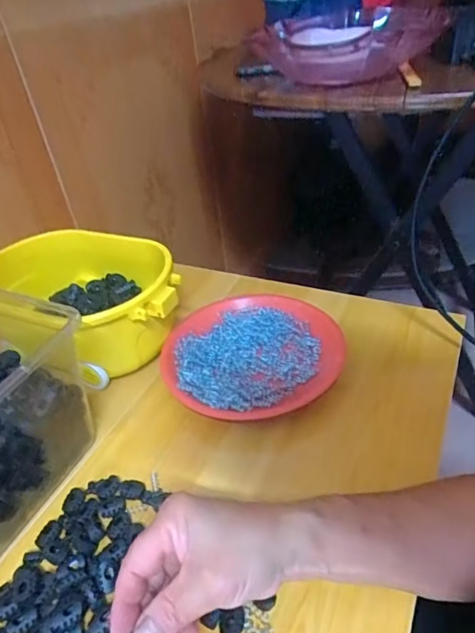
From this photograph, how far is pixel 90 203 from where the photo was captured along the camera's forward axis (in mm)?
904

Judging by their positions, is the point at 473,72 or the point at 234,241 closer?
the point at 473,72

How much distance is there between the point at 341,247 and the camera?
114.3 cm

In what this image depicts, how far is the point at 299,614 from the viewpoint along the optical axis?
0.310 m

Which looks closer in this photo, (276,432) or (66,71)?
(276,432)

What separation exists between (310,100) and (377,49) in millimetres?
102

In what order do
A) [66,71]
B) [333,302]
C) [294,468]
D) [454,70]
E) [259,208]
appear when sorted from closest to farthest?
[294,468] → [333,302] → [454,70] → [66,71] → [259,208]

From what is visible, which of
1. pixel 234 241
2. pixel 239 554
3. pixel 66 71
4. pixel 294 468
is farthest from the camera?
pixel 234 241

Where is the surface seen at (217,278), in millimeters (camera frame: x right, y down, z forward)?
(-29, -56, 670)

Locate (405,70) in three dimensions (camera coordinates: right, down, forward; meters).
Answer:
(0.224, -0.328, 0.607)

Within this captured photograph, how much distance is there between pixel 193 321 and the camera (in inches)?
21.75

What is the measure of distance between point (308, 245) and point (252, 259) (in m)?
0.173

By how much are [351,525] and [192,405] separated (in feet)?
0.674

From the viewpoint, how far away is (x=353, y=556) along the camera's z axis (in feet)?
0.940

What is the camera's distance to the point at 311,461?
0.438m

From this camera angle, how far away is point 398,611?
0.983 feet

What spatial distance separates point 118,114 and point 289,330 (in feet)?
1.923

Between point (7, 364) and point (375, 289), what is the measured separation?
4.102 ft

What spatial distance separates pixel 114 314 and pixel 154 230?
0.580 meters

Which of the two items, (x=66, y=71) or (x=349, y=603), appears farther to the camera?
(x=66, y=71)

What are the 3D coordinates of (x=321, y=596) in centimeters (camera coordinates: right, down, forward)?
(5.7, 19.2, 31.2)

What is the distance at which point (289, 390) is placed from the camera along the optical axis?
47.0cm

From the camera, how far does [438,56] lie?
0.587 m
